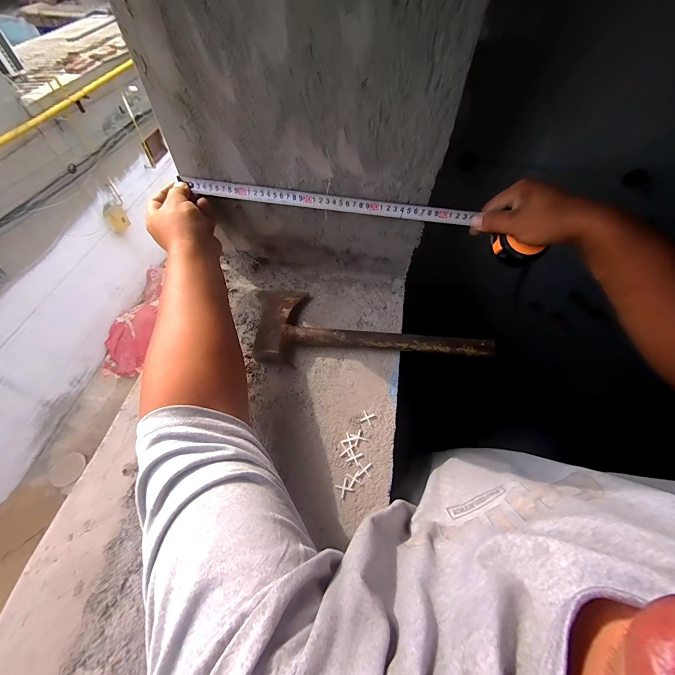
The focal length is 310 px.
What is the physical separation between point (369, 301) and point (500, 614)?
1.378 feet

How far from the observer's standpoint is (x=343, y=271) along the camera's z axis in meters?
0.563

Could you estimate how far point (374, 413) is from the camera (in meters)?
0.418

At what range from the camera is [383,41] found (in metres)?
0.310

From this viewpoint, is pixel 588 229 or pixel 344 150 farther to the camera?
pixel 344 150

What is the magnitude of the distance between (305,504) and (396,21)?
511 mm

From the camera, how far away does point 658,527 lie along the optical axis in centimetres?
22.5

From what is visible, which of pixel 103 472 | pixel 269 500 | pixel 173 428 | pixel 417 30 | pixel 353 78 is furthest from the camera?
pixel 103 472

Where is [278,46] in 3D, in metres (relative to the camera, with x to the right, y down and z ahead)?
(-0.063, -0.309, 0.326)

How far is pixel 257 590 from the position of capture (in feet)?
0.586

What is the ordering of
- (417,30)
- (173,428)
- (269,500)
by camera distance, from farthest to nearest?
(417,30) → (173,428) → (269,500)

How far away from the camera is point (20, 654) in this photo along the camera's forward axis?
0.948ft

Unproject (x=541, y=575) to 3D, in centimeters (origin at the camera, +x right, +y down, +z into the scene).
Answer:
(13.8, 16.1, 20.9)

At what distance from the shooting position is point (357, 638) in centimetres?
17.0

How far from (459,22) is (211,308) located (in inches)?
15.07

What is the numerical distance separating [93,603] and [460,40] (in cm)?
66.6

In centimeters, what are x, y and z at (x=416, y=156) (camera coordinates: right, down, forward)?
(10.0, -23.1, 39.2)

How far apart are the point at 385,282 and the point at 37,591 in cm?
58.1

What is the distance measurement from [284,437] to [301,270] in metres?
0.307

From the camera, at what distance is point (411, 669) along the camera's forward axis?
0.500 ft

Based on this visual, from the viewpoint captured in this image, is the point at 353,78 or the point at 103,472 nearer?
the point at 353,78

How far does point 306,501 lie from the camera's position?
1.178ft

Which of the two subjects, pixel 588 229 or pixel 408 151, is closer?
pixel 588 229
